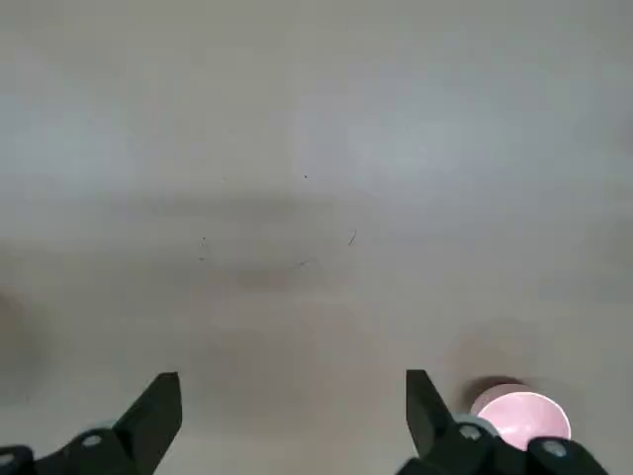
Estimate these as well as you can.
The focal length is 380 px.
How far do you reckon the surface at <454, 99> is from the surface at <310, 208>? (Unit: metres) Just about 0.218 metres.
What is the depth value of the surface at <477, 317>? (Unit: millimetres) Depth: 501 millimetres.
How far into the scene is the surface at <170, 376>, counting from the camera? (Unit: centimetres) 13.4 centimetres, roughly.
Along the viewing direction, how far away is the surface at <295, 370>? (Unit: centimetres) 52.7 centimetres from the camera.
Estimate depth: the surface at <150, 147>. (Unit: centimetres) Estimated at 48.5 centimetres.
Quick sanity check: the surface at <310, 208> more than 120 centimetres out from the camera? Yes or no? no
